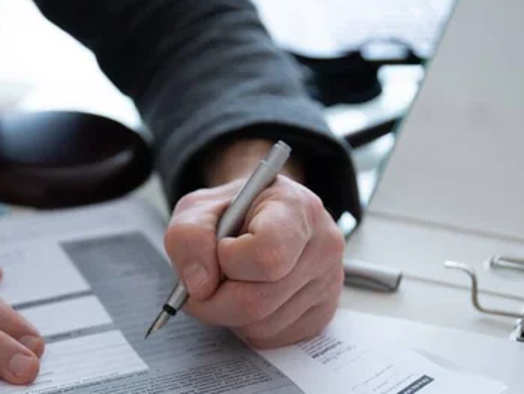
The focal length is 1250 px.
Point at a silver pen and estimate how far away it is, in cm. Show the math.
Pixel: (231, 222)
Opposite edges: (147, 337), (285, 144)
Apparent size = √((285 − 147)² + (337 − 144)²) = 237 px
Actual size ≈ 11.0 cm
Depth = focal length × actual size ÷ apparent size = 1250 × 11.0 ÷ 237 = 58.0 cm
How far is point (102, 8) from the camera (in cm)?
82.8
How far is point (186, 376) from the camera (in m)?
0.557
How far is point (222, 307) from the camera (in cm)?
56.8
